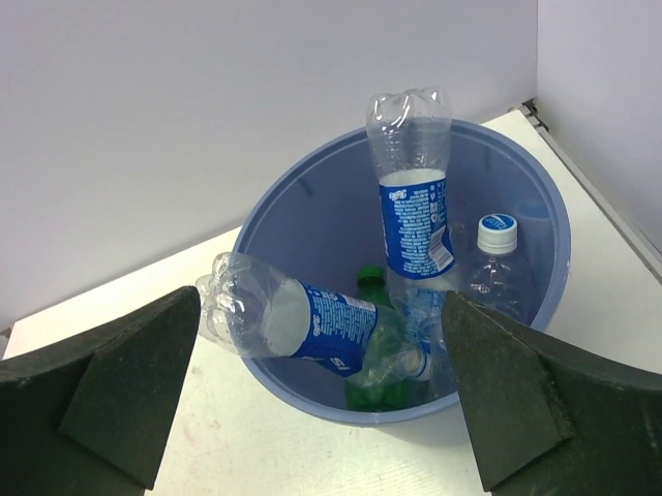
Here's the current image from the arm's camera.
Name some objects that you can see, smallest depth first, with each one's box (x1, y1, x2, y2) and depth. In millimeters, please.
clear plastic bottle: [197, 252, 430, 388]; 252 mm
clear plastic bottle: [366, 88, 460, 352]; 287 mm
clear plastic bottle: [462, 214, 535, 324]; 331 mm
blue bin: [235, 121, 571, 426]; 395 mm
green plastic bottle: [345, 266, 427, 412]; 455 mm

